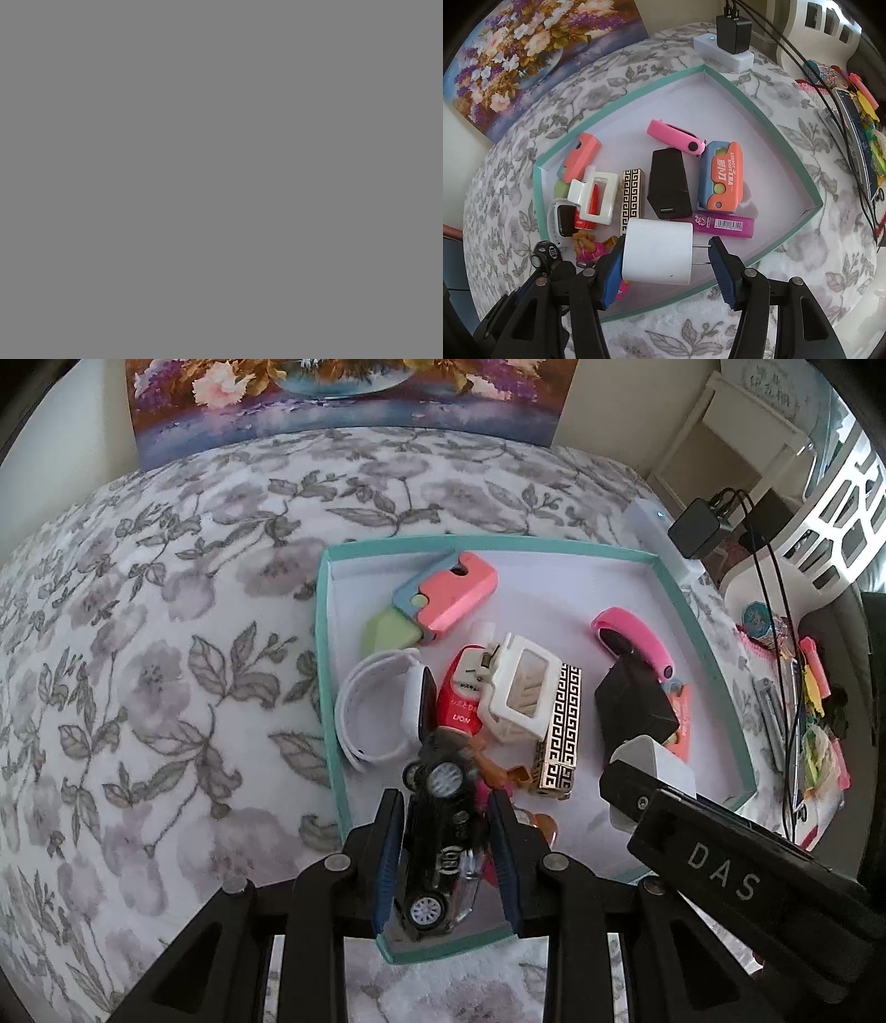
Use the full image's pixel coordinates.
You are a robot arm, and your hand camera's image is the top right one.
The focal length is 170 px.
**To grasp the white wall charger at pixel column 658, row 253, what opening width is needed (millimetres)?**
Roughly 41 millimetres.

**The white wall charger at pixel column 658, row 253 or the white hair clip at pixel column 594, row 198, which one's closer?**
It's the white wall charger.

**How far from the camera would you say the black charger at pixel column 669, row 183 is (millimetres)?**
Around 124 millimetres.

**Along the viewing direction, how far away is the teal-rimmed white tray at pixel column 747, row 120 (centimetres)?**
The camera is 17.4 centimetres from the teal-rimmed white tray at pixel column 747, row 120.

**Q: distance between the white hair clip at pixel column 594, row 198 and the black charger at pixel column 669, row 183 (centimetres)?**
It's about 8.7 centimetres.

